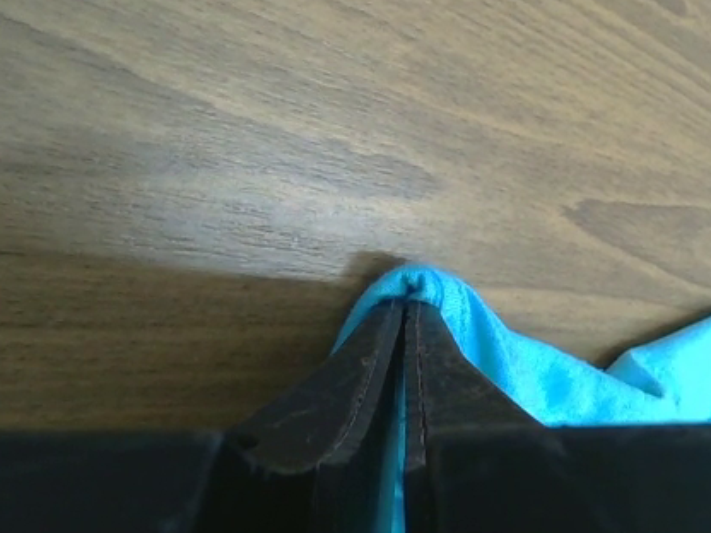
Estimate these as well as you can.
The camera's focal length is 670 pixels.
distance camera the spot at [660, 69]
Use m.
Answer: The spot at [660, 69] is at a depth of 0.199 meters.
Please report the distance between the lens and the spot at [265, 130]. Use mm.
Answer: The camera is separated from the spot at [265, 130] by 127 millimeters.
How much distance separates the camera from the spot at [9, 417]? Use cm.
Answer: Looking through the camera, the spot at [9, 417] is about 11.3 centimeters away.
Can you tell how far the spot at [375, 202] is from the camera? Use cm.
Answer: Looking through the camera, the spot at [375, 202] is about 14.6 centimeters away.
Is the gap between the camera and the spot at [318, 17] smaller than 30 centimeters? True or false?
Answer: True.
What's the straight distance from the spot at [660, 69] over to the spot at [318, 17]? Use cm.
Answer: Measured in 3D, the distance from the spot at [660, 69] to the spot at [318, 17] is 12.6 centimeters.
